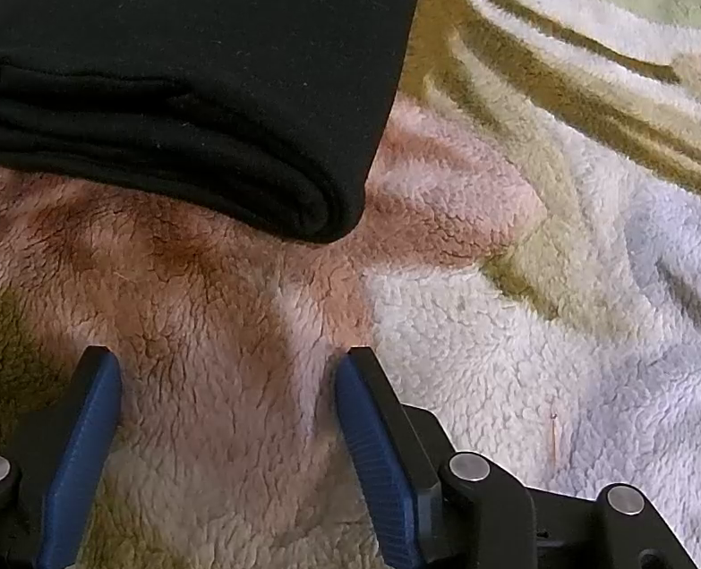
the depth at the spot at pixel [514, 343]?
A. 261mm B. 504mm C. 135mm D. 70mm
C
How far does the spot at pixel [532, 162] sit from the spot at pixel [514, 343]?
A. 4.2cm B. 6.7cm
B
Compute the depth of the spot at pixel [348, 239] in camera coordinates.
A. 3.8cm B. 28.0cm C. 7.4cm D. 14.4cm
D
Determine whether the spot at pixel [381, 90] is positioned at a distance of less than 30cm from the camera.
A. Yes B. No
A
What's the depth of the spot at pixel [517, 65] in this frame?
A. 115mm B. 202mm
B
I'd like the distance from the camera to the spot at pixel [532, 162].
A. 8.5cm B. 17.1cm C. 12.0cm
B
